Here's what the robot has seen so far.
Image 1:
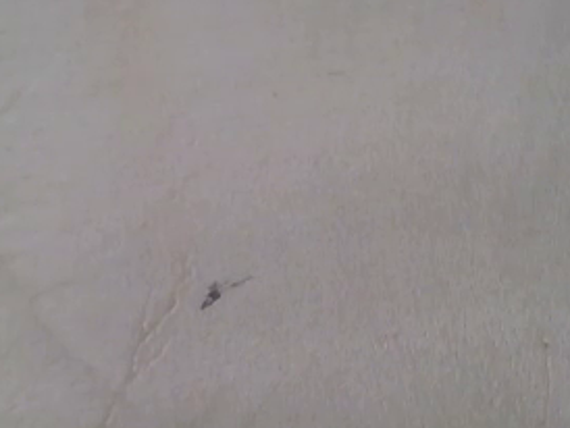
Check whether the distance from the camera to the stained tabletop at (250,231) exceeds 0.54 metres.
no
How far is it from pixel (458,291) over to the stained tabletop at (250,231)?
0.057 metres
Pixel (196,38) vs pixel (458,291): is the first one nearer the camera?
no
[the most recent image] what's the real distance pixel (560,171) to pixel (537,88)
0.039 metres
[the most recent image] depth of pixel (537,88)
0.271 metres
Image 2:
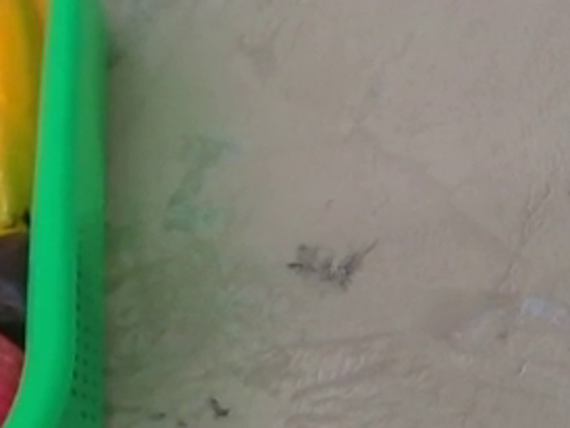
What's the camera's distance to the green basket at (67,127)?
0.292 metres
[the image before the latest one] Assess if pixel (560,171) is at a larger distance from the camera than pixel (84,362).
yes
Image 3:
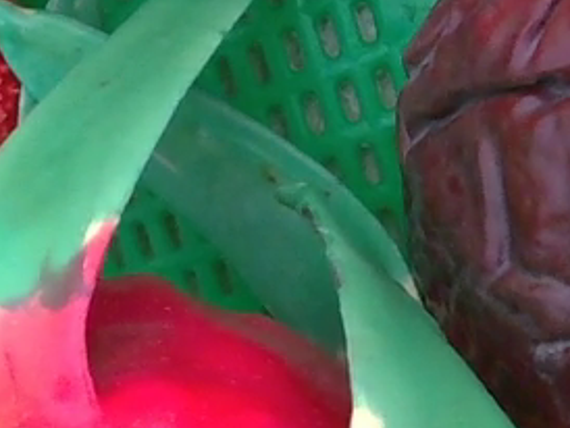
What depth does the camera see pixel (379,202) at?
0.156 metres
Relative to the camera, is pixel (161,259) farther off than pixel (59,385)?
yes
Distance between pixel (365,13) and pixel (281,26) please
0.015 metres
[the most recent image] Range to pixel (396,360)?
0.083 metres
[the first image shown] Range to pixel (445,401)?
0.188 metres
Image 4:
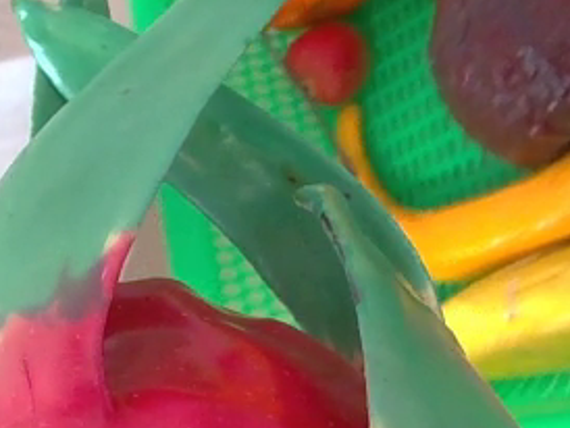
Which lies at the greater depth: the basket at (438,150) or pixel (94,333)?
the basket at (438,150)
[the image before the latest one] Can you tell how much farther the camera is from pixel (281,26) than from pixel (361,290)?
0.064 metres
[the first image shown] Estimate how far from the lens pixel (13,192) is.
0.239 metres
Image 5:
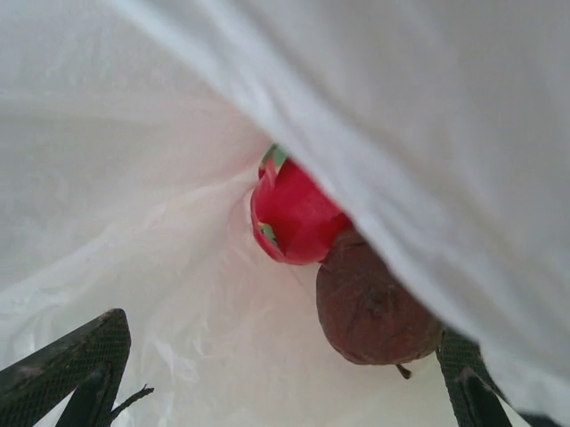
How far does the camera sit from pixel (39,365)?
0.065 metres
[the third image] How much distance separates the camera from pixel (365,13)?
0.152 metres
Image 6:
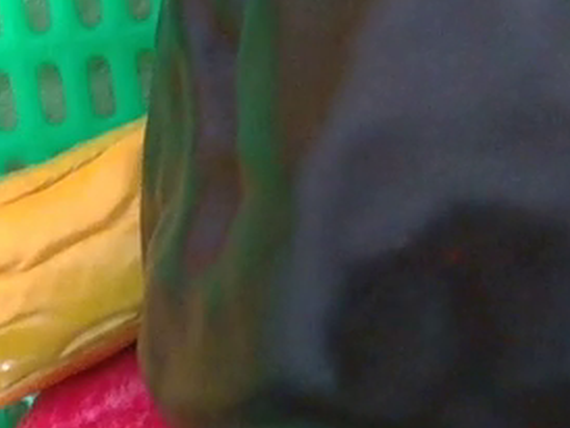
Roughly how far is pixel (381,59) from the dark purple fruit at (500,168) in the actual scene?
0.012 metres
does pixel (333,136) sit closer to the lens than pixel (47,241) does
yes
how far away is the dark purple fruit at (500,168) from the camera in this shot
0.062 metres
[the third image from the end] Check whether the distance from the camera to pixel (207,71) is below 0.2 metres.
yes
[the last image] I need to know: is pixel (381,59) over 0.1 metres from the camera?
no
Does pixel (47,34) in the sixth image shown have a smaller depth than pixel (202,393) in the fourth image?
no
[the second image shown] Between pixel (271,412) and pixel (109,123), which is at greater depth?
pixel (109,123)
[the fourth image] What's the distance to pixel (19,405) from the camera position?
0.078 metres
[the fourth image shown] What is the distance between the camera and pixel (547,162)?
0.307 metres
